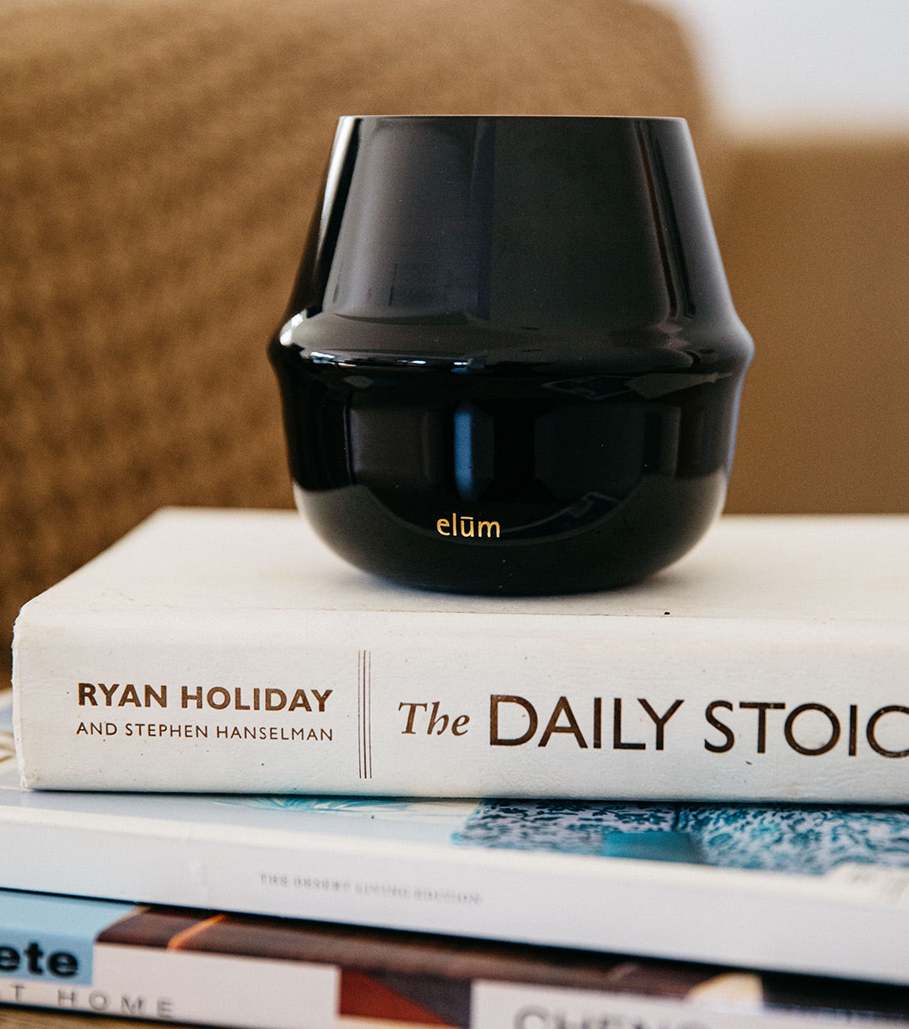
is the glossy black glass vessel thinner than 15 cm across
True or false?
True.
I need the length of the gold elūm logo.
1.3 cm.
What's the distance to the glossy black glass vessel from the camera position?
34.8 cm.
